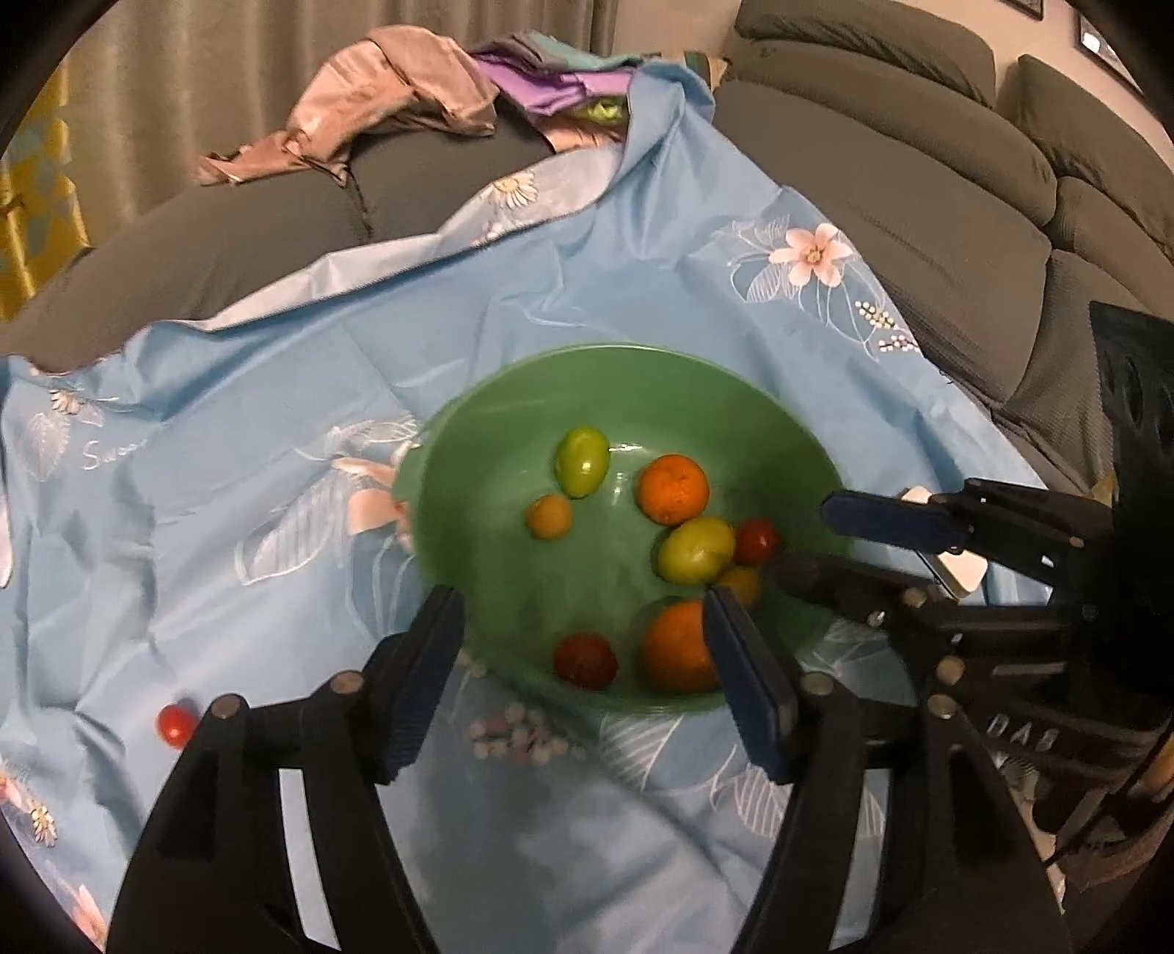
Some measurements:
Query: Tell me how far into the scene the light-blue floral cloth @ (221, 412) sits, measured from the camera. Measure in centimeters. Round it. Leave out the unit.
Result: 32
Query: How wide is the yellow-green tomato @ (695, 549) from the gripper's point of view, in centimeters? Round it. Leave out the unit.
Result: 4
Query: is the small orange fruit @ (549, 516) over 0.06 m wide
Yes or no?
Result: no
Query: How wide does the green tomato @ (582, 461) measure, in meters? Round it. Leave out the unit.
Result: 0.03
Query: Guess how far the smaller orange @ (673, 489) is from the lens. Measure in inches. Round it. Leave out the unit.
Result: 10
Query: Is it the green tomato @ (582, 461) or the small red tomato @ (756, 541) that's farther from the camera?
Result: green tomato
